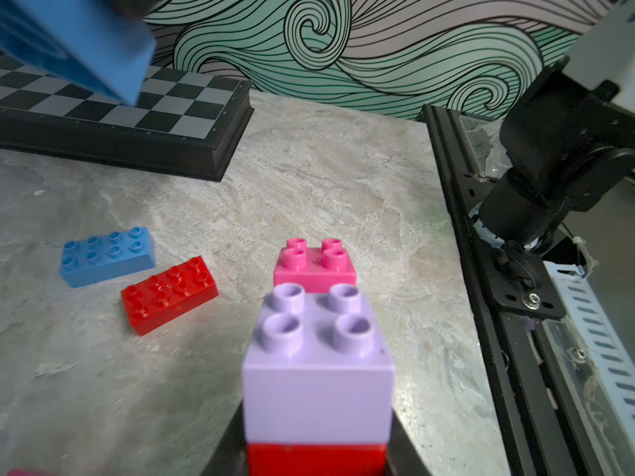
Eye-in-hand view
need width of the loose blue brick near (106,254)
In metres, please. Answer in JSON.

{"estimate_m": 0.036}

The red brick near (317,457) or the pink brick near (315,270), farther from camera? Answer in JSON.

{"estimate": "pink brick"}

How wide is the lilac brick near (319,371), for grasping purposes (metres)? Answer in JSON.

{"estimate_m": 0.030}

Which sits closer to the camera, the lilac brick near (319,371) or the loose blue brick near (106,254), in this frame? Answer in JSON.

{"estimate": "lilac brick"}

